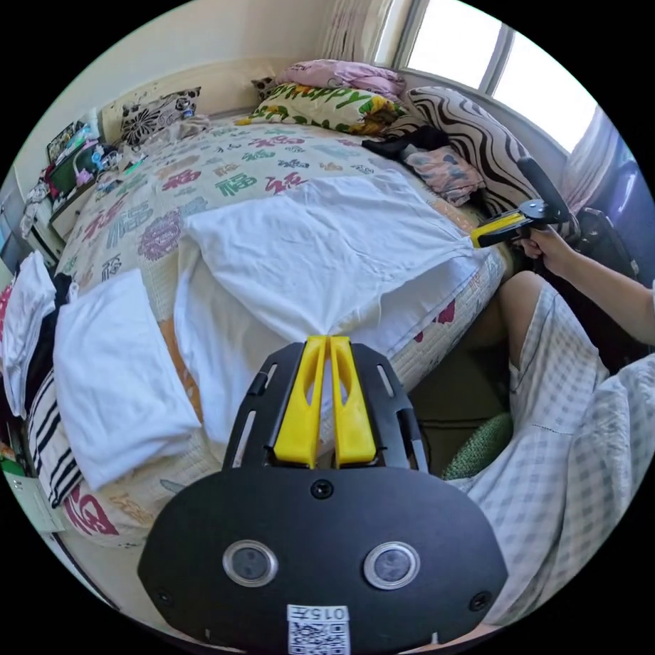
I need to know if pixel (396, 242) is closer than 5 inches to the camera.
No

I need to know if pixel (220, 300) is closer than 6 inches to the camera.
No

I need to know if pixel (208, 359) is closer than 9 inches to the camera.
Yes

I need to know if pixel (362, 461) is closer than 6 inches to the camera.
Yes

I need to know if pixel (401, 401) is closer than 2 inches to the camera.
No

